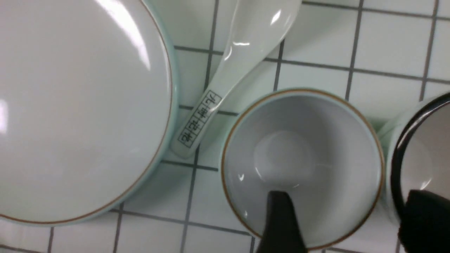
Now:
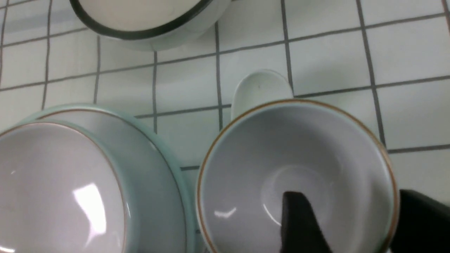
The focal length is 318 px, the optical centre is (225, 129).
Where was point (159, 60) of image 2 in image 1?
out of view
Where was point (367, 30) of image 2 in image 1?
out of view
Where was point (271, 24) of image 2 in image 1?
out of view
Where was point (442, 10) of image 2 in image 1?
out of view
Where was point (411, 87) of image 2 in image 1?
[388, 22]
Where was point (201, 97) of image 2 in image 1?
out of view
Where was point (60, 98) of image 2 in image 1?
out of view
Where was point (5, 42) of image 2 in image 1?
out of view
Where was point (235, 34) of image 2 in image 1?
out of view
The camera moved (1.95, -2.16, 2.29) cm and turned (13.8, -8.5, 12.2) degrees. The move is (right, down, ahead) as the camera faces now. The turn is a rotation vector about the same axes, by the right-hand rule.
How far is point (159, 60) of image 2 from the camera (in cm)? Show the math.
Match in image 1: out of view, so can't triangulate
Depth by eye ≈ 23.5 cm
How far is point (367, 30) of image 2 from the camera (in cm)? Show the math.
Match in image 1: out of view, so can't triangulate
Depth by eye ≈ 20.7 cm
